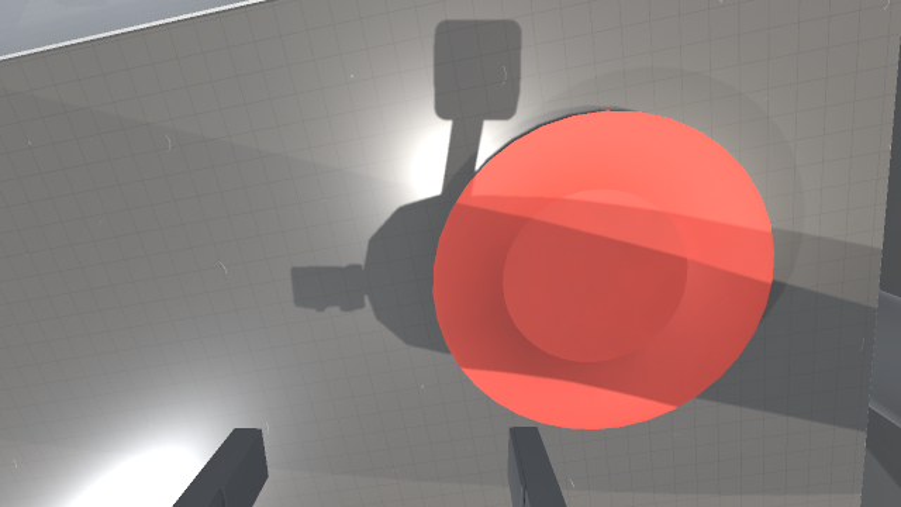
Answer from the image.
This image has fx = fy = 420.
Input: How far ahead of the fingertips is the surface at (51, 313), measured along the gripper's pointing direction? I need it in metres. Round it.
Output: Projected onto the approach axis, the distance from the fingertips to the surface at (51, 313) comes to 0.14 m.
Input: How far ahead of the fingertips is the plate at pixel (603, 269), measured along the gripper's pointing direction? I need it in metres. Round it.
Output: Projected onto the approach axis, the distance from the fingertips to the plate at pixel (603, 269) comes to 0.12 m.
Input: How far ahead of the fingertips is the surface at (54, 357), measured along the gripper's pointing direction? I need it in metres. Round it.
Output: Projected onto the approach axis, the distance from the fingertips to the surface at (54, 357) comes to 0.14 m.
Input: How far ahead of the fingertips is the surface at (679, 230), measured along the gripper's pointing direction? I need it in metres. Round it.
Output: Projected onto the approach axis, the distance from the fingertips to the surface at (679, 230) comes to 0.12 m.
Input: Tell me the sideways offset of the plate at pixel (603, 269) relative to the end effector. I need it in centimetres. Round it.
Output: The off-center distance of the plate at pixel (603, 269) from the gripper centerline is 11 cm right.
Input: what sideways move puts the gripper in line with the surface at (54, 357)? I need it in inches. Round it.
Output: To line the gripper up with the surface at (54, 357), it needs to move 9 in left.
